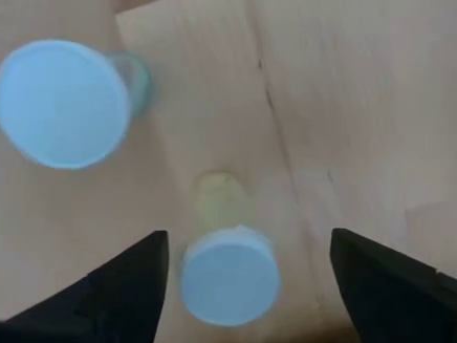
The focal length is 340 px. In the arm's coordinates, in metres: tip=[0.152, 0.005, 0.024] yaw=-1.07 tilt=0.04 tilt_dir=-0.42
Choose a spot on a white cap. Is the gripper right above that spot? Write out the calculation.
White cap: at (62, 106)
Where the gripper would land: (255, 245)
Gap right in the picture ≈ -0.043 m
Gap up in the picture ≈ 0.046 m
Picture right, in the arm's axes = (cos(yaw), sin(yaw)) = (cos(-1.07), sin(-1.07)) = (0.480, -0.877)
Picture up, in the arm's axes = (-sin(yaw), cos(yaw)) = (0.877, 0.480)
Move = gap right * picture right + gap up * picture up = -0.043 * (0.480, -0.877) + 0.046 * (0.877, 0.480) = (0.020, 0.060) m
New position = tip + move = (0.152, 0.005) + (0.020, 0.060) = (0.172, 0.065) m
Length of the move = sqrt(0.020^2 + 0.060^2) = 0.063 m
Lined up (within 0.02 m)? 0.063 >= 0.02, so no
